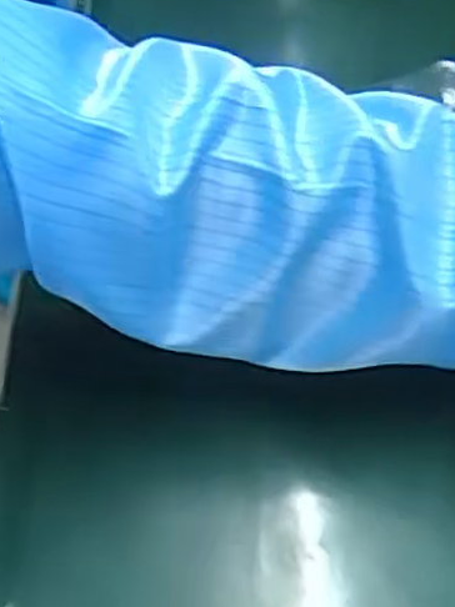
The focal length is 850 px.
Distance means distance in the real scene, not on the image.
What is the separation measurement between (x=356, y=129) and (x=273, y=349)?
3.39 inches

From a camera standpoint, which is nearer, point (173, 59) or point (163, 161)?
point (163, 161)

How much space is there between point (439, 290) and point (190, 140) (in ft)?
0.312

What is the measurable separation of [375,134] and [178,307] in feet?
0.290

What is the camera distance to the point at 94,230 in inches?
10.29

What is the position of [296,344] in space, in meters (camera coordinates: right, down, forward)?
(0.026, 0.015, 0.310)

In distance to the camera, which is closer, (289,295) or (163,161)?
(163,161)

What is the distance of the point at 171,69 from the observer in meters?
0.288

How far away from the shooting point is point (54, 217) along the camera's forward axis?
0.255m

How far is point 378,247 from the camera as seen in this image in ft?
0.931

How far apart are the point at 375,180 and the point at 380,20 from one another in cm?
41.2

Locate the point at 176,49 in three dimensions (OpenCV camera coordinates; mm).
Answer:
(-17, -89, 299)

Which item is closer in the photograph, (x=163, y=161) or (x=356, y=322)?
(x=163, y=161)

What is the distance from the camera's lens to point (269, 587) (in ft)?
1.049

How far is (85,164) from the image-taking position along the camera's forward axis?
0.249 m

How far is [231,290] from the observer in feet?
0.954

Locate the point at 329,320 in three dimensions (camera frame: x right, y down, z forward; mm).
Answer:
(37, 6, 302)

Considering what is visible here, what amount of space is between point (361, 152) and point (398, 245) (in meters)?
0.033

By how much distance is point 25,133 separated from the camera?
240 mm

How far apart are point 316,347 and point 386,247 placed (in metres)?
0.050

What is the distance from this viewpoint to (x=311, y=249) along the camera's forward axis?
28.5 centimetres
